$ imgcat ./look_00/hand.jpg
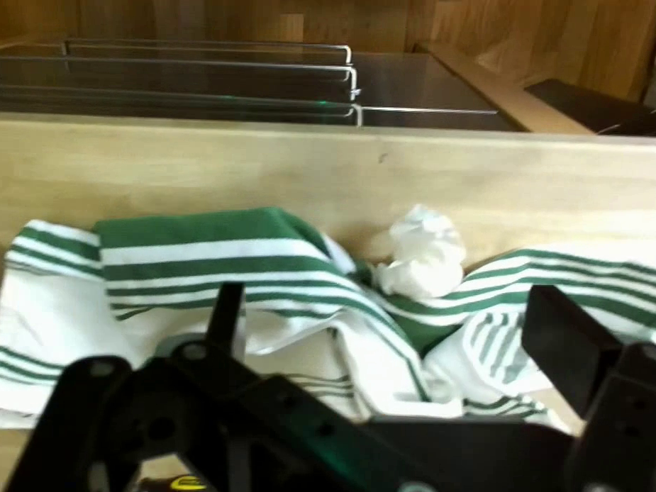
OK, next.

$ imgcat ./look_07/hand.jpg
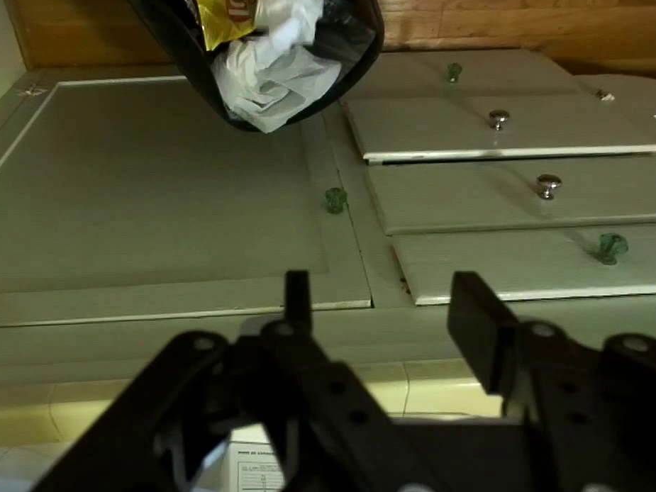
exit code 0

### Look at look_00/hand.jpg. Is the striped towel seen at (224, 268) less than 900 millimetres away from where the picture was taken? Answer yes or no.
yes

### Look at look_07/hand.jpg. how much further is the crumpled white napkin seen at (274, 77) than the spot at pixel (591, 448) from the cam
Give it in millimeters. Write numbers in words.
five hundred three millimetres

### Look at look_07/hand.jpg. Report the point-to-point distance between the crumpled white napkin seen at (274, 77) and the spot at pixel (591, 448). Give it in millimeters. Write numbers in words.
five hundred fifty-eight millimetres

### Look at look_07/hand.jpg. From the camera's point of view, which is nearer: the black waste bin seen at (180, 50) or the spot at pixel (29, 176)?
the black waste bin seen at (180, 50)

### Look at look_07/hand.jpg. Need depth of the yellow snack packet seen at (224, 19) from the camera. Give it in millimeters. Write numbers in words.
five hundred forty-four millimetres

